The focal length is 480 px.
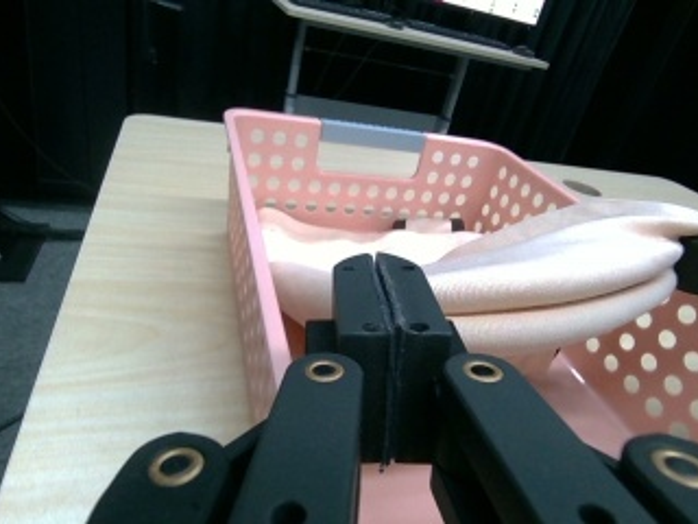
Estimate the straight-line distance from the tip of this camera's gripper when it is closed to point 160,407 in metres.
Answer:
0.136

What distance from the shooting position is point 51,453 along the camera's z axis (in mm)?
173

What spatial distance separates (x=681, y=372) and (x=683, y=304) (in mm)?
32

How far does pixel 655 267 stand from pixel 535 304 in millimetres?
61

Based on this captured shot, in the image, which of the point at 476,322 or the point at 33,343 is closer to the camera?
the point at 476,322

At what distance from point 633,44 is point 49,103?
6.009 ft

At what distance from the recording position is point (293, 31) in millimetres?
2178

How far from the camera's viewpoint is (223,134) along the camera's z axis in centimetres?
50.9

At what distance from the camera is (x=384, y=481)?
0.193 metres

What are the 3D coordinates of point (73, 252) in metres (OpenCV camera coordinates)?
(-0.860, -0.030, 1.437)

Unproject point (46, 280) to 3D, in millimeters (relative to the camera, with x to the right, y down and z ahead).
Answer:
(-856, 53, 1303)

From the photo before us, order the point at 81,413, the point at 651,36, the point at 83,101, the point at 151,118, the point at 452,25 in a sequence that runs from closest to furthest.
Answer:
the point at 81,413
the point at 151,118
the point at 83,101
the point at 651,36
the point at 452,25

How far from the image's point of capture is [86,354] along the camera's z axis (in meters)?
0.216

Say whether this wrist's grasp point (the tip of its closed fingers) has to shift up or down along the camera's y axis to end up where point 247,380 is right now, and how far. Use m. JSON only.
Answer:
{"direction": "down", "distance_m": 0.048}

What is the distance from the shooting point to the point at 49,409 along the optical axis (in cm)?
18.8

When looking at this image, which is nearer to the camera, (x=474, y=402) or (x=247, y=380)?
(x=474, y=402)

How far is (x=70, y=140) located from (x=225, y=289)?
142.8cm

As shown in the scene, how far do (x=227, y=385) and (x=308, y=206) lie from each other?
6.34 inches

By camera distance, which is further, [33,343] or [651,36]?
[651,36]

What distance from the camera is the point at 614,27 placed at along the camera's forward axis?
2.497m

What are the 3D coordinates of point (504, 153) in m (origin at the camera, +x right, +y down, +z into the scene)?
(0.116, -0.081, 0.358)

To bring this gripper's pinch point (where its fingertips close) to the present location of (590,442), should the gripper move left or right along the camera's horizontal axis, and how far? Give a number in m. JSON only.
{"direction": "right", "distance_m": 0.113}

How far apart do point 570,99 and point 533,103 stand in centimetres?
22.4

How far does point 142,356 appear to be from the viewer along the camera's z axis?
0.222 meters

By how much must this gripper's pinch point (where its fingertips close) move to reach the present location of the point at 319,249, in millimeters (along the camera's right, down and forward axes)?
(-25, -15, 201)

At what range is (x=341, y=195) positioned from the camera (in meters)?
0.349

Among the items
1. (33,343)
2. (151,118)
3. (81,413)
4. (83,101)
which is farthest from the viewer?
(83,101)
